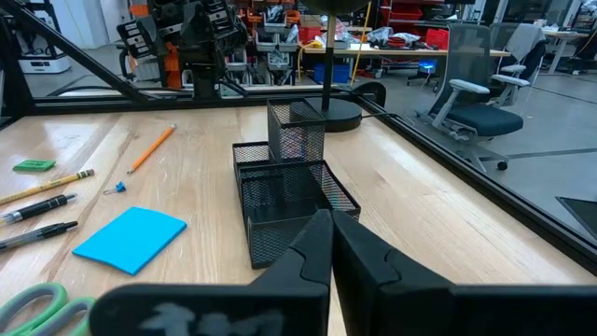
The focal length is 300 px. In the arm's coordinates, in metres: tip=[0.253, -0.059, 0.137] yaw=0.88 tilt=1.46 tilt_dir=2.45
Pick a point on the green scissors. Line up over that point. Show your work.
Green scissors: pixel (52, 318)
Spot straight below the gripper: below the image
Gap right in the image ≈ -0.186 m
Gap up in the image ≈ 0.054 m
Image right, in the arm's axes = (cos(yaw), sin(yaw)) = (cos(0.88), sin(0.88)) = (0.637, 0.771)
Image up, in the arm's axes = (-sin(yaw), cos(yaw)) = (-0.771, 0.637)
Move = gap right × image right + gap up × image up = -0.186 × (0.637, 0.771) + 0.054 × (-0.771, 0.637) = (-0.160, -0.109) m
Target = tip + move = (0.253, -0.059) + (-0.160, -0.109) = (0.093, -0.168) m
Distance to move = √((-0.160)² + (-0.109)²) = 0.194 m
Already lined up (within 0.02 m)? 0.194 ≥ 0.02, so no
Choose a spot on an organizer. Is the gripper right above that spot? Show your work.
Organizer: pixel (289, 146)
Spot straight below the gripper: below the image
Gap right in the image ≈ -0.021 m
Gap up in the image ≈ 0.236 m
Image right, in the arm's axes = (cos(yaw), sin(yaw)) = (cos(0.88), sin(0.88)) = (0.637, 0.771)
Image up, in the arm's axes = (-sin(yaw), cos(yaw)) = (-0.771, 0.637)
Move = gap right × image right + gap up × image up = -0.021 × (0.637, 0.771) + 0.236 × (-0.771, 0.637) = (-0.195, 0.134) m
Target = tip + move = (0.253, -0.059) + (-0.195, 0.134) = (0.058, 0.075) m
Distance to move = √((-0.195)² + 0.134²) = 0.237 m
Lined up (within 0.02 m)? 0.237 ≥ 0.02, so no
